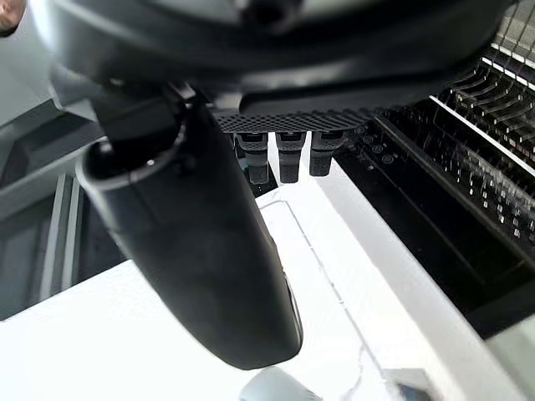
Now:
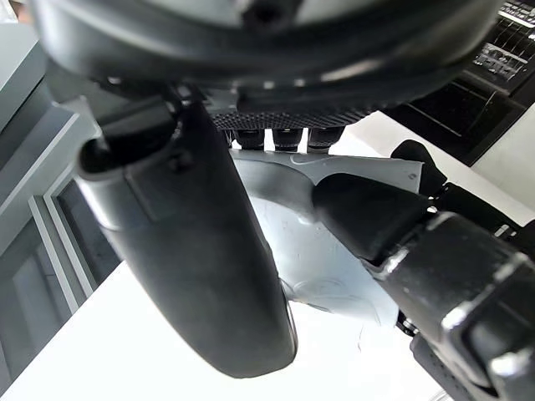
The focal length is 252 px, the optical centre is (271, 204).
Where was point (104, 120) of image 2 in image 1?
on the gripper
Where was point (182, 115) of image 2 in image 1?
on the gripper
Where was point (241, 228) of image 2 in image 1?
on the gripper
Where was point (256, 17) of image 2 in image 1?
on the gripper
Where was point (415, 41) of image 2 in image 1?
on the gripper
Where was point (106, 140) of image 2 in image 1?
on the gripper
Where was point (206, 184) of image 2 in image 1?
on the gripper
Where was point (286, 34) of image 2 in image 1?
on the gripper
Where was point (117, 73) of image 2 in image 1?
on the gripper
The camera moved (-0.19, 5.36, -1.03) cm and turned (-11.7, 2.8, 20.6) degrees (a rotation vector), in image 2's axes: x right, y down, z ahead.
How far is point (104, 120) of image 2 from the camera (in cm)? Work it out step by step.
Same point in image 1: it moves with the camera, so can't triangulate
Depth by eye: about 4.7 cm
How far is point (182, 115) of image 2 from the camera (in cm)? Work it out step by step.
Same point in image 1: it moves with the camera, so can't triangulate
Depth by eye: about 4.9 cm
